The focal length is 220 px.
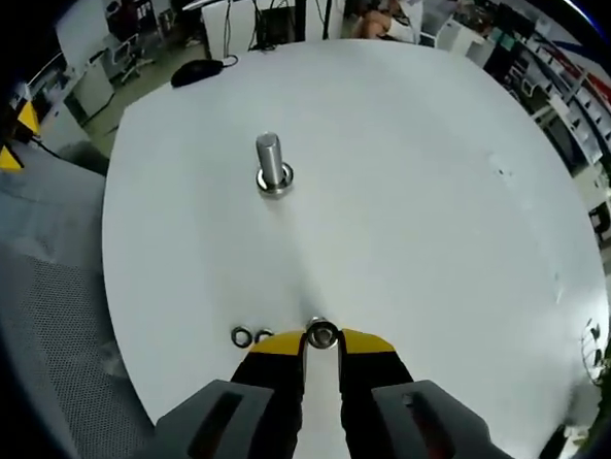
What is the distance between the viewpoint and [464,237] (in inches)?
7.82

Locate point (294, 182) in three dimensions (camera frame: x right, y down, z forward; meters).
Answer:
(-0.011, -0.048, 0.218)

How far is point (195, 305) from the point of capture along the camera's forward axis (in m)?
0.170

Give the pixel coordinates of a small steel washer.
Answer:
(321, 334)

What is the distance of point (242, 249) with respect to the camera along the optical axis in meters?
0.191

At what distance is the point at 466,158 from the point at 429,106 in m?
0.117

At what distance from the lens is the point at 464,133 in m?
0.269

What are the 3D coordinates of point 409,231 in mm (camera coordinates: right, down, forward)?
(103, 2, 200)

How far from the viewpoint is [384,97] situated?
0.939ft

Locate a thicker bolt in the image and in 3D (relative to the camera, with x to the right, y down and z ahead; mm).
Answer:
(267,164), at (-32, -54, 173)

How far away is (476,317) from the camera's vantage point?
0.165 metres

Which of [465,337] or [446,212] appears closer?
[465,337]

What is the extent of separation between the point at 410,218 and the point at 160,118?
0.399 meters

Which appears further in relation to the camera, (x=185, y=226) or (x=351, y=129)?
(x=351, y=129)

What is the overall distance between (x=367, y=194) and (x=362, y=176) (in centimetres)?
2.2

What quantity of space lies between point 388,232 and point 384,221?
0.040 ft

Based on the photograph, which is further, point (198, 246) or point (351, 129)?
point (351, 129)

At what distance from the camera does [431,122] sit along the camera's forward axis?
0.270 meters

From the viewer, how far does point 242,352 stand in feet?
0.517
